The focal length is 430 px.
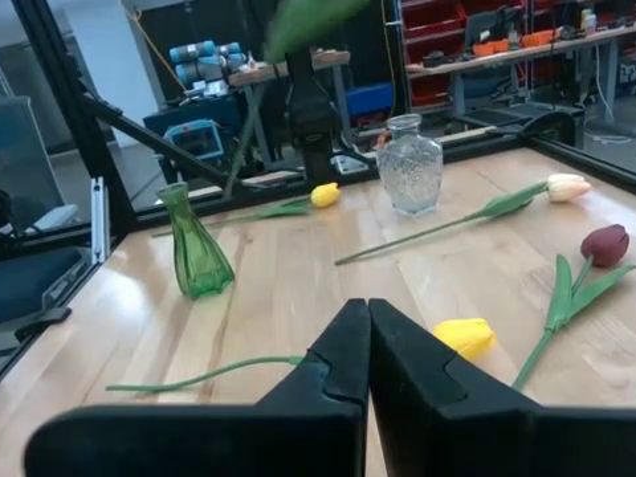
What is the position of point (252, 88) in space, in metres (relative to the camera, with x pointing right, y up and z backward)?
(-0.421, 0.969, -2.765)

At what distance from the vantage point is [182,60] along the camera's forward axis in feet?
8.696

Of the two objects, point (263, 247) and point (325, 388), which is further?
point (263, 247)

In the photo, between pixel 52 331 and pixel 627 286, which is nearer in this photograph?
pixel 627 286

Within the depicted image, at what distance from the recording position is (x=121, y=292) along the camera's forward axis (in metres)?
0.565

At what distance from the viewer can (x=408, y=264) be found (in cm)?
47.0

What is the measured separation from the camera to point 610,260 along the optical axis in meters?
0.380

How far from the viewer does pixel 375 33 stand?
420.8 centimetres

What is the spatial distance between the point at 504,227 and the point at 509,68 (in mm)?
3690

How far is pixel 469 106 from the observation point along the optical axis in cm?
354.9

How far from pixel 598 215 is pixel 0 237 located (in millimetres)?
936

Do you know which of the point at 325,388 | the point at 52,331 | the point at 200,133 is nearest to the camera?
the point at 325,388

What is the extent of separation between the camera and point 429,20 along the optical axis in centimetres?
417.7

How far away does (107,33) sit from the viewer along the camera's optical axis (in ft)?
15.494

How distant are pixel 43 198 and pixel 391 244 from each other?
164.7 centimetres

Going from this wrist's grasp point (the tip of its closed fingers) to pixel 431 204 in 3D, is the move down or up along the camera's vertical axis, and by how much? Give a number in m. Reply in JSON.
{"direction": "up", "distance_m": 0.065}

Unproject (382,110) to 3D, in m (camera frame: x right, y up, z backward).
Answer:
(0.667, 1.322, -4.409)

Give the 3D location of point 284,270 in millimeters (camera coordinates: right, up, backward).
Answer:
(-41, -39, -520)

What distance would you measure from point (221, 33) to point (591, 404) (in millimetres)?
4909

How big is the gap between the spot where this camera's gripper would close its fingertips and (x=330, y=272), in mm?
384

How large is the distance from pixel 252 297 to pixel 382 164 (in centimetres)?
24.6

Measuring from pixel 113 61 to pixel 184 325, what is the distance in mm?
5305

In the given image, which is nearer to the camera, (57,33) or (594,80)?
(57,33)

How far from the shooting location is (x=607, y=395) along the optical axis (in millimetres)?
269

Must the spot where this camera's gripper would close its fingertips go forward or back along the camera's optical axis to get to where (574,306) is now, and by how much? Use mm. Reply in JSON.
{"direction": "forward", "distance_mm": 226}

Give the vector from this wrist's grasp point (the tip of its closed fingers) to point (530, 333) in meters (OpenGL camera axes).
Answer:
(0.156, -0.056, -0.225)

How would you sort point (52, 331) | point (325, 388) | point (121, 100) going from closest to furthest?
point (325, 388) < point (52, 331) < point (121, 100)
